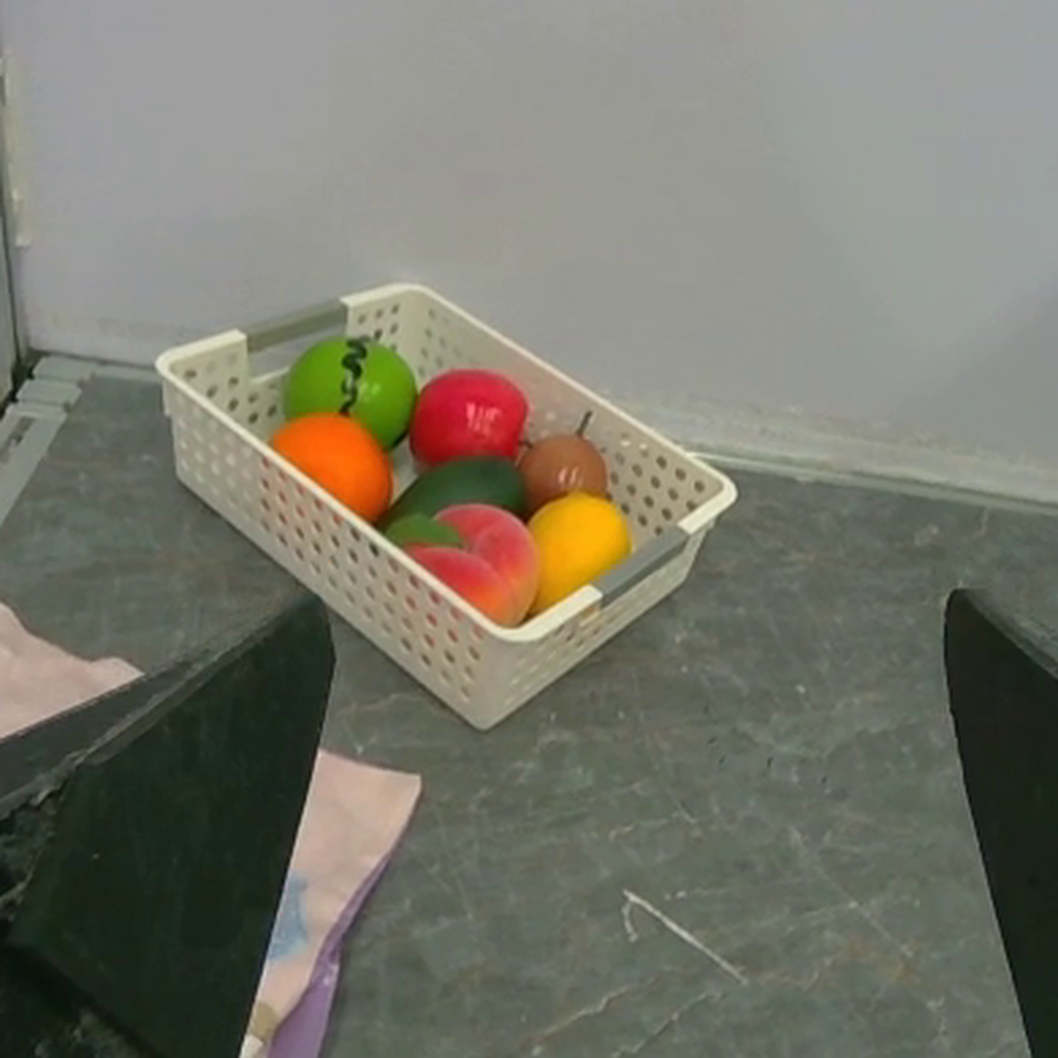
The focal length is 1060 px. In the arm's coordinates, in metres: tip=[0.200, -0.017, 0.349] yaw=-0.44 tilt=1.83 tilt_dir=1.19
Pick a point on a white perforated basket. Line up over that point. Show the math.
White perforated basket: at (478, 665)
Spot straight below the gripper: below the picture
Error right in the picture ≈ -0.013 m
Error up in the picture ≈ 0.264 m
Picture right, in the arm's axes = (cos(yaw), sin(yaw)) = (cos(-0.44), sin(-0.44)) = (0.905, -0.426)
Picture up, in the arm's axes = (-sin(yaw), cos(yaw)) = (0.426, 0.905)
Move = error right * picture right + error up * picture up = -0.013 * (0.905, -0.426) + 0.264 * (0.426, 0.905) = (0.101, 0.244) m
Target = tip + move = (0.200, -0.017) + (0.101, 0.244) = (0.301, 0.227) m
Distance to move = sqrt(0.101^2 + 0.244^2) = 0.264 m
Lined up to begin with (within 0.02 m)? 0.264 >= 0.02, so no
